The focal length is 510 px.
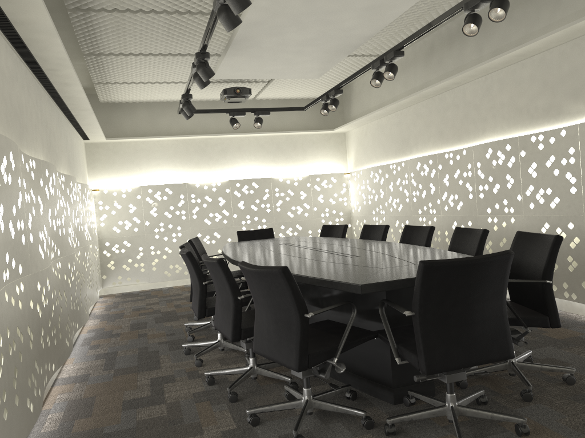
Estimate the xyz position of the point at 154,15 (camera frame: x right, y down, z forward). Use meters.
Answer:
(-1.03, -1.52, 3.77)

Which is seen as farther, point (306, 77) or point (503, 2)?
point (306, 77)

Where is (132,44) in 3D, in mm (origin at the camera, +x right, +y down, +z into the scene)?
(-1382, -1515, 4384)

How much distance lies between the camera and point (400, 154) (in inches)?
243

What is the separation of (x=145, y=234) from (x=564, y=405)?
552cm

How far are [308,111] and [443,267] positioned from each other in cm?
593

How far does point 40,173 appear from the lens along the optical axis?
310 cm

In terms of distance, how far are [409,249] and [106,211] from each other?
4647mm

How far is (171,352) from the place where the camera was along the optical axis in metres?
3.70

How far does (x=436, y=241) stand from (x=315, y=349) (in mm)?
3601

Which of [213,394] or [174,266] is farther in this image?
[174,266]

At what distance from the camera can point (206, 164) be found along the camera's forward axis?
712 centimetres

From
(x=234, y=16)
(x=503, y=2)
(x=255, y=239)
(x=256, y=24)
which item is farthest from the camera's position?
(x=255, y=239)

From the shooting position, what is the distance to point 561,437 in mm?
1999

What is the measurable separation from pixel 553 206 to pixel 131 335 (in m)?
3.59

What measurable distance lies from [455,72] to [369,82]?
6.33 feet

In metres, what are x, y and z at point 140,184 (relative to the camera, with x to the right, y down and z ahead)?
(-2.06, -0.47, 6.87)

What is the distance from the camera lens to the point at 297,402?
2346 mm

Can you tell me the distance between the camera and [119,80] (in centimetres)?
551

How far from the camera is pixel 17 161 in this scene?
98.0 inches

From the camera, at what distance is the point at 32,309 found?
2.56 m

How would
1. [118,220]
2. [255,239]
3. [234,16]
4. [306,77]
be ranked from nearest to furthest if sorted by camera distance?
[234,16]
[306,77]
[255,239]
[118,220]

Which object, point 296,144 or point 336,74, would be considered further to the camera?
point 296,144
